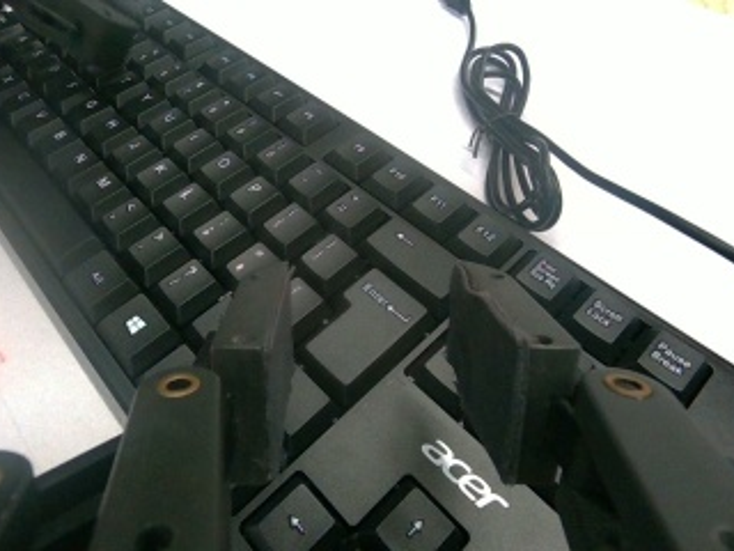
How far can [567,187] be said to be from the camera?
0.206m

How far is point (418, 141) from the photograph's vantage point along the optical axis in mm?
222

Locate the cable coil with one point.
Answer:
(510, 150)

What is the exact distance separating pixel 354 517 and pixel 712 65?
283 millimetres

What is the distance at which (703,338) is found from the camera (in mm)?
168

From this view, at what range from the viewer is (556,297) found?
0.147 meters

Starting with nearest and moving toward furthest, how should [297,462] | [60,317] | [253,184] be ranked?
1. [297,462]
2. [60,317]
3. [253,184]

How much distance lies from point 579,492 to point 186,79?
0.210 metres

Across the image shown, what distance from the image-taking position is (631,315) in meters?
0.145

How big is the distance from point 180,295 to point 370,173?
0.079m

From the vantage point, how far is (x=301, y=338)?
0.465 ft

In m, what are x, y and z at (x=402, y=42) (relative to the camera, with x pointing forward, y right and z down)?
(0.270, 0.019, -0.125)

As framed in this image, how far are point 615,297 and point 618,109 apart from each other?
0.132m

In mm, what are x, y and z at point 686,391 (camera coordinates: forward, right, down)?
(134, 82, 30)

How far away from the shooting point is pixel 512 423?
3.02 inches

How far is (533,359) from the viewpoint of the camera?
7.3cm

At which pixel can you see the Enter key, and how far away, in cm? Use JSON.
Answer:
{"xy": [381, 322], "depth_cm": 14.2}

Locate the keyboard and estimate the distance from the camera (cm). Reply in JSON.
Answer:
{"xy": [189, 173], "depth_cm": 18.1}

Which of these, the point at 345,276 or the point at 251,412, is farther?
the point at 345,276

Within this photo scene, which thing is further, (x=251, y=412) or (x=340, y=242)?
(x=340, y=242)
